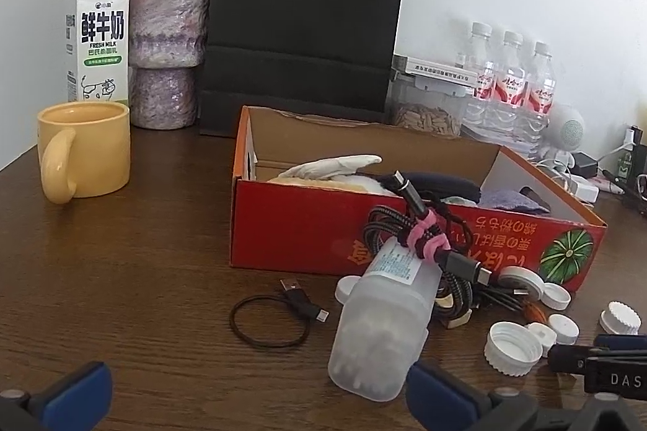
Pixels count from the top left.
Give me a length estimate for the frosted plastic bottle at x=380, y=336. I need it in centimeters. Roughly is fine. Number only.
8

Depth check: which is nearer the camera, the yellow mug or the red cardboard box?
red cardboard box

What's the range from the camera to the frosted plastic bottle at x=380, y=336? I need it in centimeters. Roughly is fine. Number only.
22

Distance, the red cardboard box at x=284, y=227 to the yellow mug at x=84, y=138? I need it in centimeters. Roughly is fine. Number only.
21

